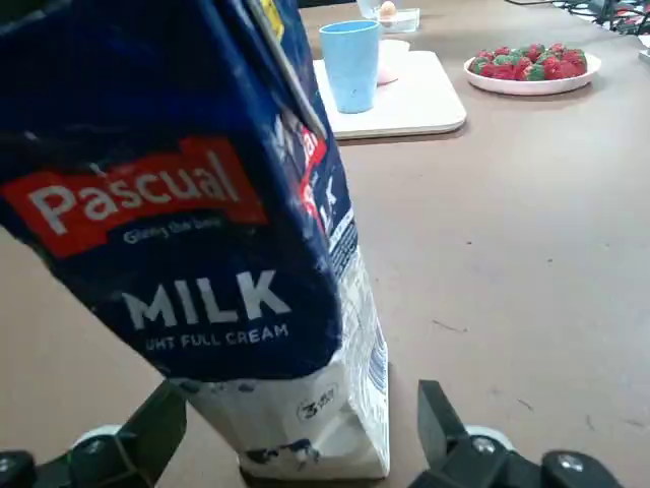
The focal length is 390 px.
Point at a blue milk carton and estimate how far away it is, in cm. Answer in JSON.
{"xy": [173, 177], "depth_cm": 7.6}
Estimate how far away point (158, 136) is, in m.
0.07
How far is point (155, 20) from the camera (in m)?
0.06
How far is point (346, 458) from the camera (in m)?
0.15
